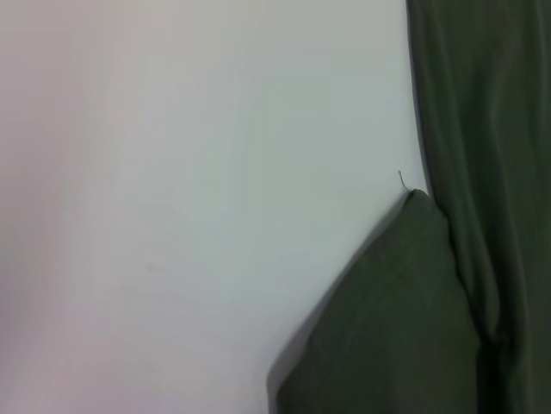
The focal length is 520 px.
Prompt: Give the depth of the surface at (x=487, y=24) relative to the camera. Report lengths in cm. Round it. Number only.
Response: 37

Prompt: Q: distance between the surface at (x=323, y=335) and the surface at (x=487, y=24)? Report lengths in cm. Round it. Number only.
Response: 27

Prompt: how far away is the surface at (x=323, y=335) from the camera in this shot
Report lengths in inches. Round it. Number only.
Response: 9

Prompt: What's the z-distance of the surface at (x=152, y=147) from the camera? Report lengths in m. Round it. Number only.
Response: 0.21

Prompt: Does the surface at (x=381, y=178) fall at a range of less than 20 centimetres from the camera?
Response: No

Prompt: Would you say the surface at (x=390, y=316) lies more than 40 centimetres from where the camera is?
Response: No

